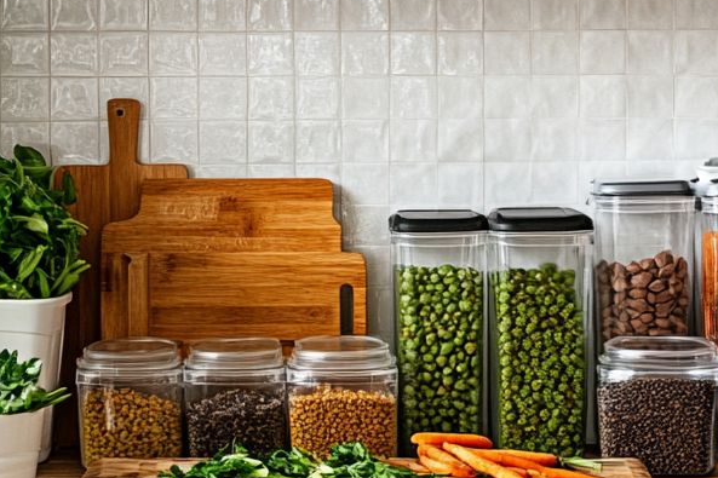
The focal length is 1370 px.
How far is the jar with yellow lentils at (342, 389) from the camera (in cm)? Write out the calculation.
Endpoints: (325, 336), (325, 456)
Actual span ≈ 15.5 cm
Span in pixels = 456 − 336 = 120 px
Distance = focal length × actual span ÷ span in pixels = 1370 × 15.5 ÷ 120 = 177.0 cm
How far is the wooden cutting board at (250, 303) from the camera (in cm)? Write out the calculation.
Endpoints: (101, 298), (366, 297)
Actual span ≈ 38.2 cm
Span in pixels = √((366 − 101)² + (298 − 297)²) = 265 px
Distance = focal length × actual span ÷ span in pixels = 1370 × 38.2 ÷ 265 = 197.5 cm
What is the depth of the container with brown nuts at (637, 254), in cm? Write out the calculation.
Endpoints: (642, 180), (649, 336)
Actual span ≈ 21.5 cm
Span in pixels = √((649 − 642)² + (336 − 180)²) = 156 px
Distance = focal length × actual span ÷ span in pixels = 1370 × 21.5 ÷ 156 = 188.8 cm
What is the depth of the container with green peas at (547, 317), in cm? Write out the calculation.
Endpoints: (540, 206), (539, 451)
Actual span ≈ 32.6 cm
Span in pixels = √((540 − 539)² + (451 − 206)²) = 245 px
Distance = focal length × actual span ÷ span in pixels = 1370 × 32.6 ÷ 245 = 182.3 cm
